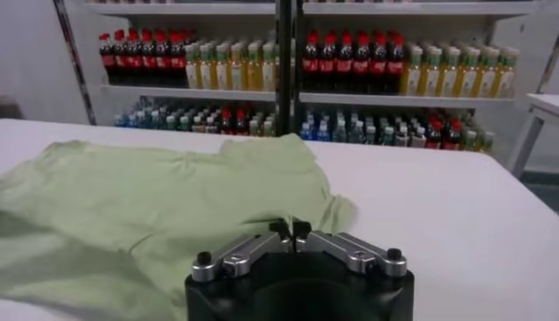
I need the actual distance from the shirt seen at [157, 201] to the point at [95, 151], not the on-screen one. Round it.
Answer: They're about 26 centimeters apart.
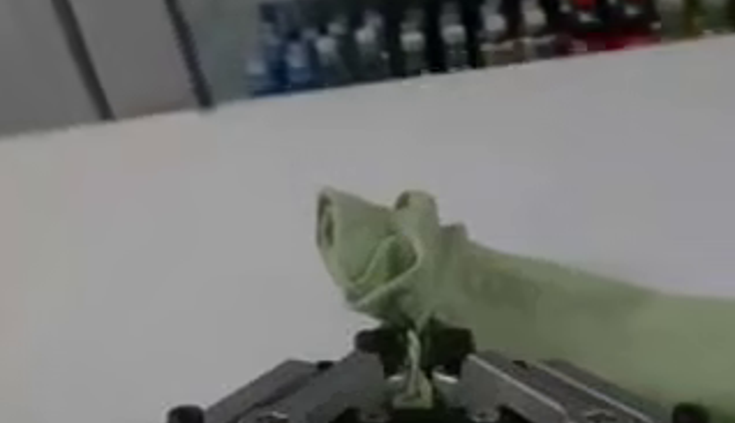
I need the actual distance from the point at [105, 88] to the point at [676, 269], not the on-screen one. Round it.
Answer: They're about 205 centimeters apart.
